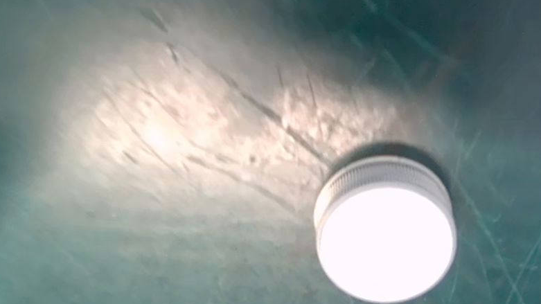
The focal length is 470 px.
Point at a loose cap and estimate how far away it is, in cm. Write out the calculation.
Location: (384, 242)
Endpoints: (376, 156), (393, 302)
Span in the image = √((393 - 376)² + (302 - 156)²) = 147 px
True span ≈ 4.1 cm
Depth = focal length × true span / span in the image = 470 × 4.1 / 147 = 13.1 cm
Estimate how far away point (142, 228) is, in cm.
14.3
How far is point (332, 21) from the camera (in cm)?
11.9
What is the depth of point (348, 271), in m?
0.13
